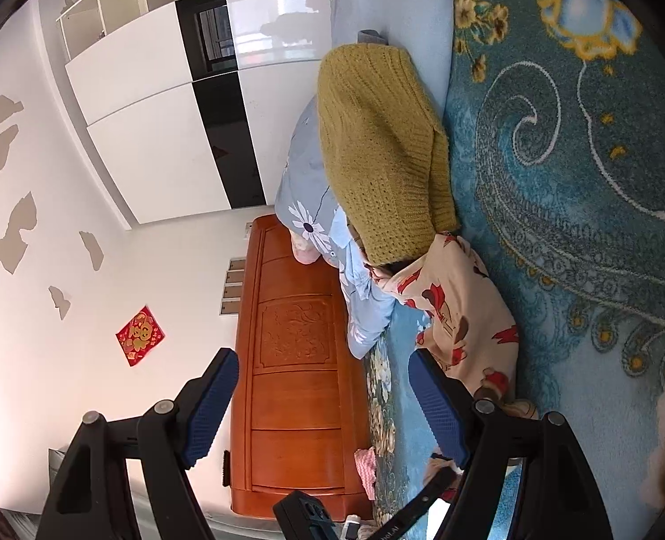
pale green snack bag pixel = not found
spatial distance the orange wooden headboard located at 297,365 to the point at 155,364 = 92.9 centimetres
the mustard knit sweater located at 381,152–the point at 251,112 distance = 150.2 centimetres
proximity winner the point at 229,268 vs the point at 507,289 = the point at 507,289
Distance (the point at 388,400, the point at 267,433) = 60.9 centimetres
